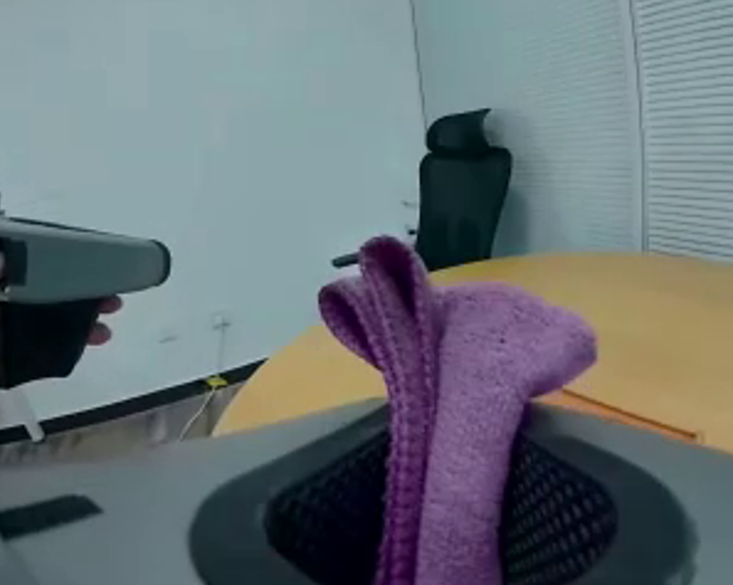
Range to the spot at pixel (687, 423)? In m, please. 0.300 meters.
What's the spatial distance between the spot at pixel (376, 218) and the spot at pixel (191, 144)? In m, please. 0.985 meters.
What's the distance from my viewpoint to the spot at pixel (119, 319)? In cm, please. 175.7 centimeters.
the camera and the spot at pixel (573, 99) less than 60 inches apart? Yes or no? Yes.
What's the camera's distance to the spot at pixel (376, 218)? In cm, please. 200.0 centimeters.
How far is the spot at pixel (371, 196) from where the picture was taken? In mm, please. 1950 millimeters.
